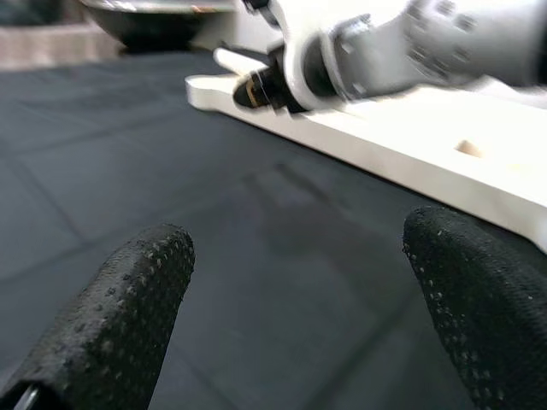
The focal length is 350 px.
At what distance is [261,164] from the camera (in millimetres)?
366

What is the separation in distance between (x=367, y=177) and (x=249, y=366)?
242 millimetres

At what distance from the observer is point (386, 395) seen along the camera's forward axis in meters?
0.171

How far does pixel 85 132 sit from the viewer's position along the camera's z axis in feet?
1.286

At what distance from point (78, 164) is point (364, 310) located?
292 millimetres

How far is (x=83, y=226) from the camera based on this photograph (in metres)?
0.258

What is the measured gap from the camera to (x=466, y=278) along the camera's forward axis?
73mm

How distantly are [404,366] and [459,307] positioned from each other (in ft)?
0.423

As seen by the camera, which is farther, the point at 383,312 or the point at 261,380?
the point at 383,312

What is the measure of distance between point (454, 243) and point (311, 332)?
0.139 meters

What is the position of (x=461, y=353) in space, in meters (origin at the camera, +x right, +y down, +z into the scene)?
(0.041, 0.033, 0.076)

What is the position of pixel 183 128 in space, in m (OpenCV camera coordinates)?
(-0.112, -0.093, 0.425)

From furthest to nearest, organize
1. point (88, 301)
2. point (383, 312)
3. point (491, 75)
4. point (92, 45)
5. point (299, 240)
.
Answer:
point (92, 45), point (299, 240), point (383, 312), point (491, 75), point (88, 301)

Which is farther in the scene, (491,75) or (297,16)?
(297,16)

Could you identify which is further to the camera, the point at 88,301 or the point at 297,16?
the point at 297,16

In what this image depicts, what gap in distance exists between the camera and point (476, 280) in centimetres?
7.0

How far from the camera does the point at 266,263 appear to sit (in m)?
0.242

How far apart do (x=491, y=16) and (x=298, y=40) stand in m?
0.111

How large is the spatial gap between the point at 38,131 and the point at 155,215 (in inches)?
8.57

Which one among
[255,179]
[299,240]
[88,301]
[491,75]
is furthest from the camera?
[255,179]

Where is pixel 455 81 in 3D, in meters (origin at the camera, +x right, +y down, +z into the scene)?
(0.097, -0.066, 0.184)

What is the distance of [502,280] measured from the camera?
6.5 centimetres

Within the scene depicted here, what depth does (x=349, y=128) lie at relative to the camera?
0.378 m
